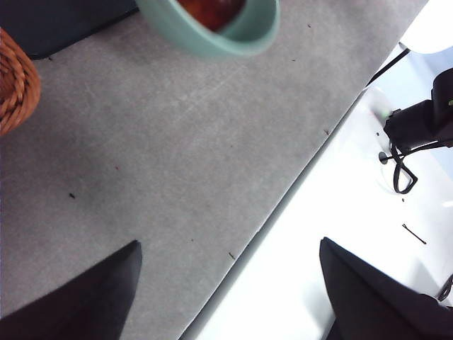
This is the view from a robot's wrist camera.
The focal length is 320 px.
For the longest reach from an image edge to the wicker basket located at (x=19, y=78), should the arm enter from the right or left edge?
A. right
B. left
A

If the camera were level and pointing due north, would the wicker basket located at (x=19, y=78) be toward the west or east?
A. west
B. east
A

